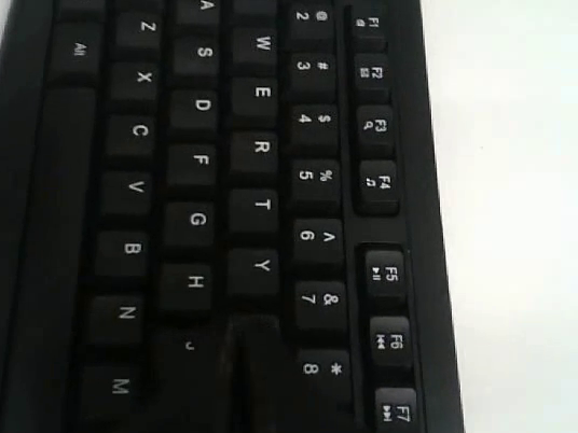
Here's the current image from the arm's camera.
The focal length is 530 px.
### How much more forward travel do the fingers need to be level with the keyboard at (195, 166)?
Roughly 5.8 cm ahead of the tips.

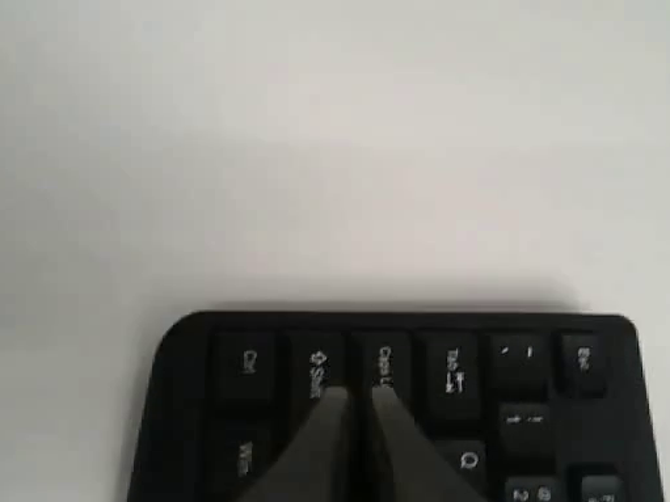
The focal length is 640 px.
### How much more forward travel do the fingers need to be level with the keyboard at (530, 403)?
Roughly 5.5 cm ahead of the tips.

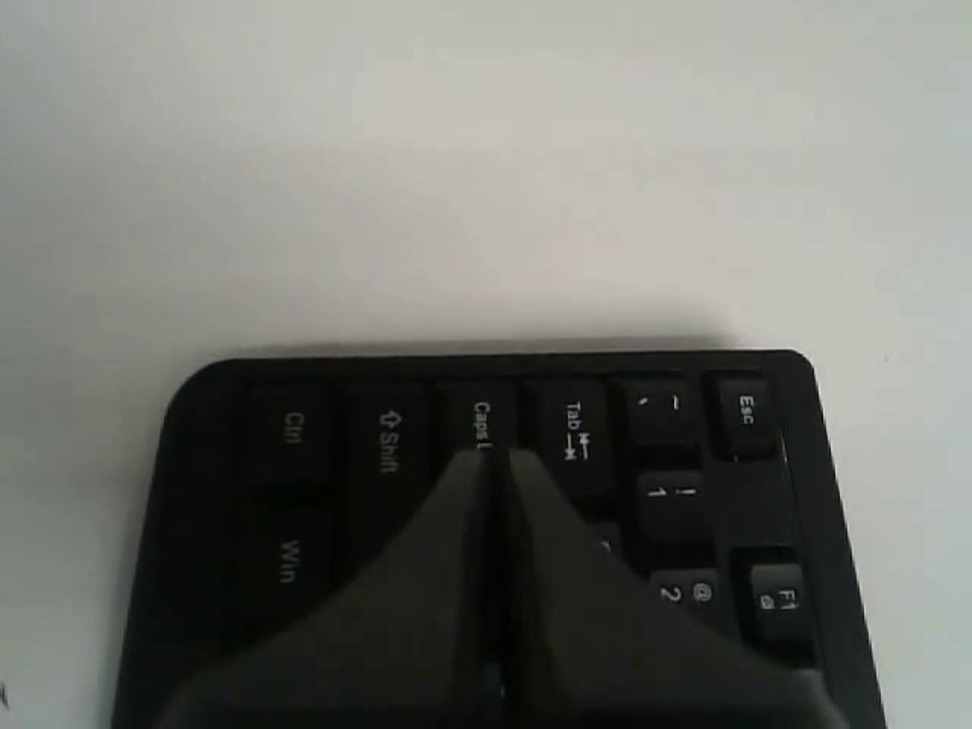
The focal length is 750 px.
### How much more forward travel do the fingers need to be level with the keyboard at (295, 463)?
Roughly 2.7 cm ahead of the tips.

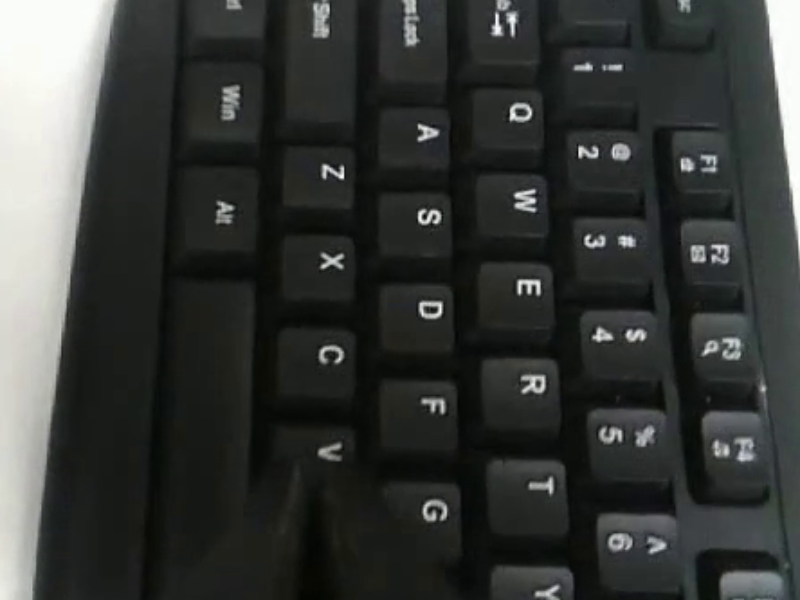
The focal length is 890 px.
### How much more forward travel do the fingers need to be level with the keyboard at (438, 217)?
Roughly 7.0 cm ahead of the tips.

